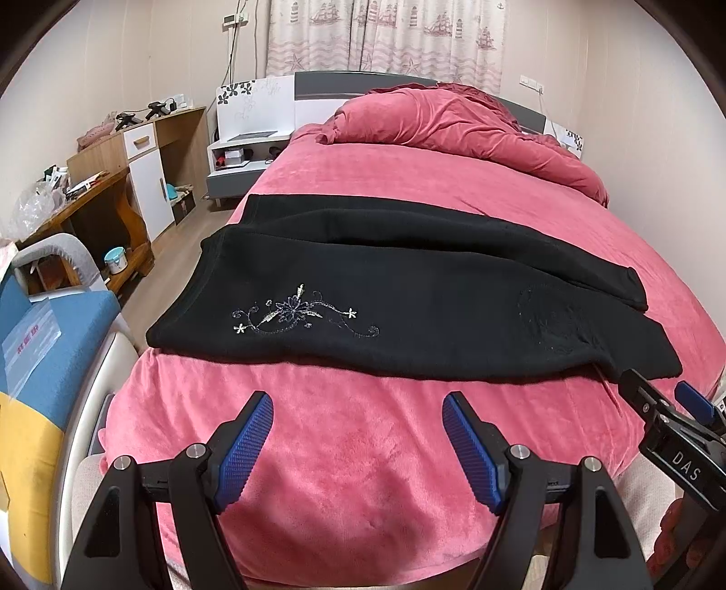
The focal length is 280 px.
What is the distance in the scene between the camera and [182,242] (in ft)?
4.16

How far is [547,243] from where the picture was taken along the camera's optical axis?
35.7cm

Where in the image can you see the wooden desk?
(91, 194)

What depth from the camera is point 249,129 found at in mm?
1451

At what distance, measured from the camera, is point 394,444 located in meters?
0.20

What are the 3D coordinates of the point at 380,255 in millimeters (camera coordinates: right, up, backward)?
(29, 77, -353)

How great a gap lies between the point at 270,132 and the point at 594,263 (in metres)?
1.79

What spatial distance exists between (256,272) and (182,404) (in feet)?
0.59

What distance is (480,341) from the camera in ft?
0.89

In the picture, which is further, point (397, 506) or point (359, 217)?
point (359, 217)

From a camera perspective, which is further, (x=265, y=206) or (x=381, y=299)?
(x=265, y=206)

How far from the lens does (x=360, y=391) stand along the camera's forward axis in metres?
0.23

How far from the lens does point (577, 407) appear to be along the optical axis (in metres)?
0.22

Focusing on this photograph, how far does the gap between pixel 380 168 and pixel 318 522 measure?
2.534 feet

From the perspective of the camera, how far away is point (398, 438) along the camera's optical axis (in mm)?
205

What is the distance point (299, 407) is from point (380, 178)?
583 mm

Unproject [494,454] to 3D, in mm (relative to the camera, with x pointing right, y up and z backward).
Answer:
(42, -43, -72)

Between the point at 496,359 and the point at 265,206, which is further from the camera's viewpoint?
the point at 265,206
